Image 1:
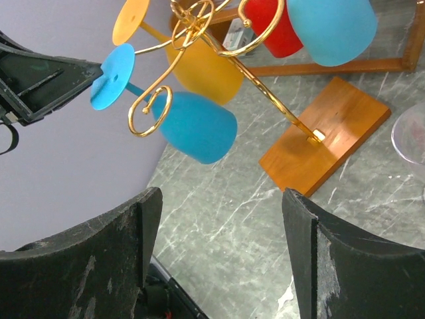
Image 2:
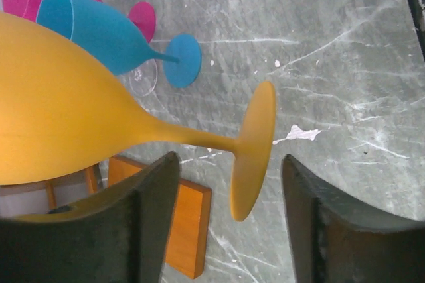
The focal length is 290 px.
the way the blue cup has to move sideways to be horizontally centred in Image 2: right.
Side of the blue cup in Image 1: right.
